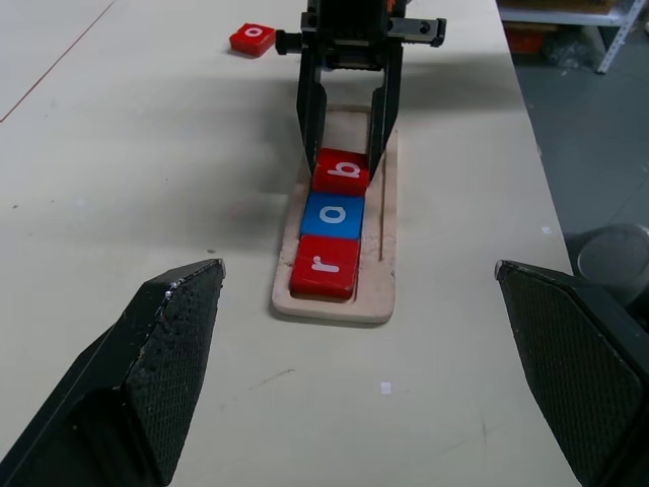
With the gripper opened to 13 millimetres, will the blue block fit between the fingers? Nope.
